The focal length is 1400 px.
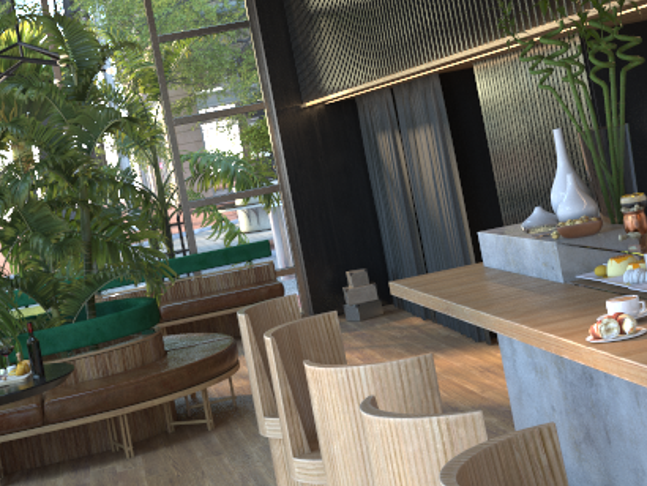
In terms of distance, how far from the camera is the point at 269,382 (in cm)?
552

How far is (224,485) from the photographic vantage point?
765 cm

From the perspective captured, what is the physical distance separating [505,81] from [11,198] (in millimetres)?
3273

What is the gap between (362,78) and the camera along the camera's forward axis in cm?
1065

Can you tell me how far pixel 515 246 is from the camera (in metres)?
5.67

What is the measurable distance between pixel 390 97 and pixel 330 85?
526 millimetres

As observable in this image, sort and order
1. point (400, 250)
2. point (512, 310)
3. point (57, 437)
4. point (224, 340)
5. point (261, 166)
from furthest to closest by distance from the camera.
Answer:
point (261, 166) → point (400, 250) → point (224, 340) → point (57, 437) → point (512, 310)

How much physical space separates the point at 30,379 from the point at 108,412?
1213 millimetres

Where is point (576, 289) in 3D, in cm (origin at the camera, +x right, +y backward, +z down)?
(88, -495, 16)

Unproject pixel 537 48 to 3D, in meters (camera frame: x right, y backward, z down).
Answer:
(1.25, -8.18, -1.15)

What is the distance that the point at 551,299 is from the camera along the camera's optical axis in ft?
15.9

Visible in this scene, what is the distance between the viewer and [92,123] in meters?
9.59

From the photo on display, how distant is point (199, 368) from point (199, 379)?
0.07 meters

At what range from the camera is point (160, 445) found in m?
9.01

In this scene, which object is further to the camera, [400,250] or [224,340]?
[400,250]

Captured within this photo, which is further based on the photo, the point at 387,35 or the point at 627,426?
the point at 387,35

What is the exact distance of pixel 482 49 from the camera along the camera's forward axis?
24.4 feet

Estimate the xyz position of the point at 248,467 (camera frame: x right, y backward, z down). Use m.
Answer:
(-0.42, -7.94, 1.24)

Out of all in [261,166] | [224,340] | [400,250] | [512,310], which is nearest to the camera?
[512,310]

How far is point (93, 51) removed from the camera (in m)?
9.80

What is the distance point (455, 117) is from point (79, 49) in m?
2.85

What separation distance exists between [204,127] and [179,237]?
1.09 metres
